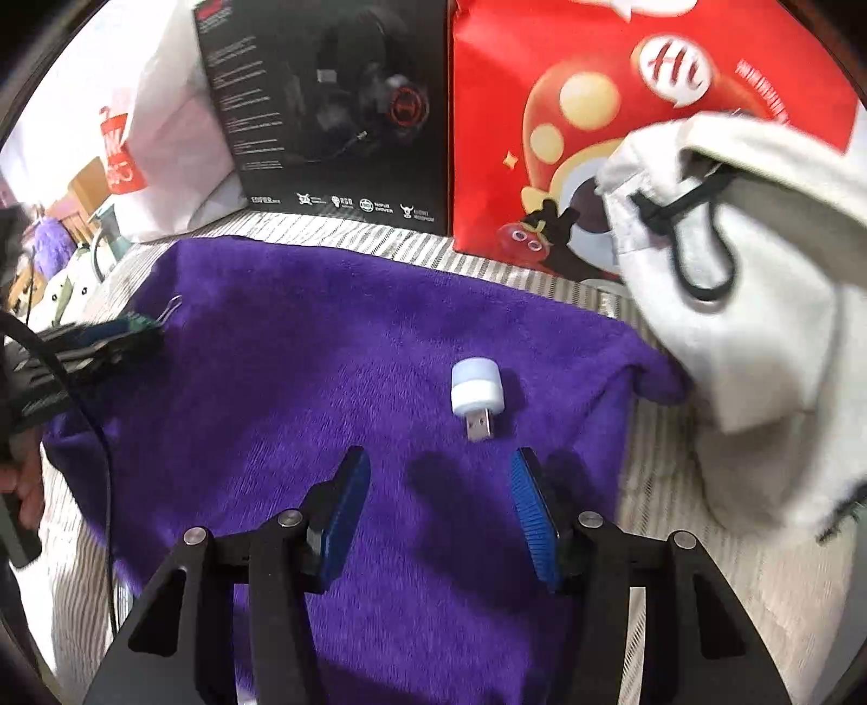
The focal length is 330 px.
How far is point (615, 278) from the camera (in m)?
0.178
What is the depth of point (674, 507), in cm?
13.2
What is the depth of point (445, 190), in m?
0.198
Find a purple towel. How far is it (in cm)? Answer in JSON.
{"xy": [293, 356], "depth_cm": 17.6}
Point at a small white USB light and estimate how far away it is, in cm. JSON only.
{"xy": [477, 385], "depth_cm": 14.2}
